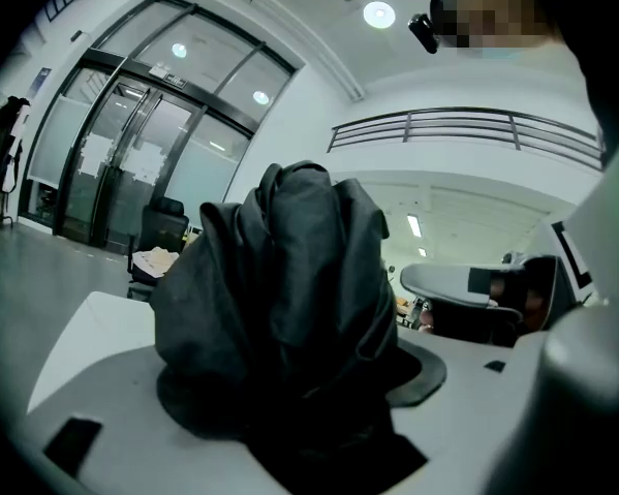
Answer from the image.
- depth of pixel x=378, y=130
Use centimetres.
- About 213.6 centimetres.
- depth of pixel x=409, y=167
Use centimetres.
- About 155.1 centimetres.
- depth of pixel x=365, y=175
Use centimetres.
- About 211.8 centimetres.
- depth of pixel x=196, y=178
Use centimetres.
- About 193.7 centimetres.
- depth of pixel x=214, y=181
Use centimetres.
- About 211.9 centimetres.
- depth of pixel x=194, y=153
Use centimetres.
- About 180.1 centimetres.
